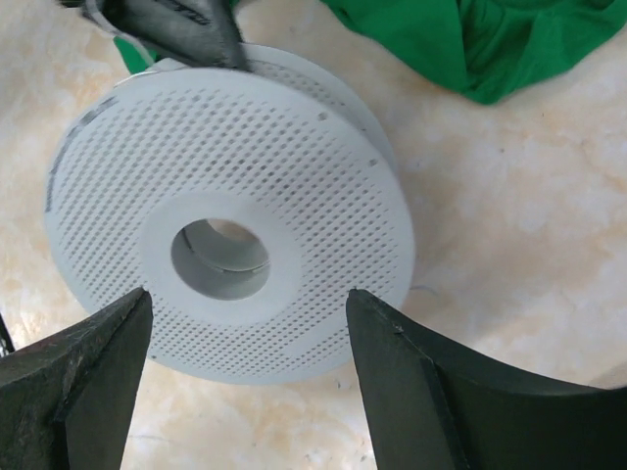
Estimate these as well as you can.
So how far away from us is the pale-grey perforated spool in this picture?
18.8 centimetres.
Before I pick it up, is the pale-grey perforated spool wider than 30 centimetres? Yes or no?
No.
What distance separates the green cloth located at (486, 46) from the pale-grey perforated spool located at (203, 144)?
21.8 centimetres.
